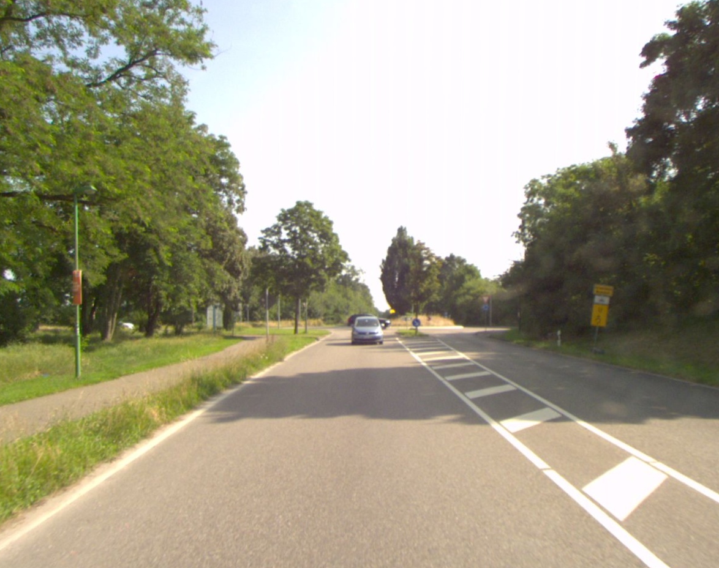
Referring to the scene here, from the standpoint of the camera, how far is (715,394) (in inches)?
463

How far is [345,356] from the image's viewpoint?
22928 mm

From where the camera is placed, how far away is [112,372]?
1709 centimetres

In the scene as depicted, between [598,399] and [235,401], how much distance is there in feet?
23.7

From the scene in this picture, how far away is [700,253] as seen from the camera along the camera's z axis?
946 inches

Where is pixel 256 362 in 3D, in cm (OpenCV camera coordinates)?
(-307, 237, 1647)

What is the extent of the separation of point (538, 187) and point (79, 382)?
41.9m

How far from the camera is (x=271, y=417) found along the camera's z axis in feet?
30.7

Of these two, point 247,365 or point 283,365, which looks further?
point 283,365

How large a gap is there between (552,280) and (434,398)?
94.5 feet

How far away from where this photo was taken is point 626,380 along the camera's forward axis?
14430 mm

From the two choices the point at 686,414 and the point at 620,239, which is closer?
the point at 686,414

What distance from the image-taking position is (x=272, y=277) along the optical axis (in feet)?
150

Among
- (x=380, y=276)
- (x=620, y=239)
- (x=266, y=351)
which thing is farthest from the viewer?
(x=380, y=276)

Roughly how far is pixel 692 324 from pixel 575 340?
973cm

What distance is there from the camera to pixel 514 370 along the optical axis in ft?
54.8

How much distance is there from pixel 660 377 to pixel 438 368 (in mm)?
6119

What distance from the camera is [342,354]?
23.4m

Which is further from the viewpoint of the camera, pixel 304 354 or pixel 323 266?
pixel 323 266

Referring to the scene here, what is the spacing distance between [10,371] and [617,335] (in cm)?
2601

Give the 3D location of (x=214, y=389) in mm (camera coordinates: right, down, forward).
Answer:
(-3076, 2251, 11677)

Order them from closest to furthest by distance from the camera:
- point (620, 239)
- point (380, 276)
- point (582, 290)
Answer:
point (620, 239), point (582, 290), point (380, 276)

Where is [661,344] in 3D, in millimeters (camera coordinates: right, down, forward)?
(12540, 2568, 22991)
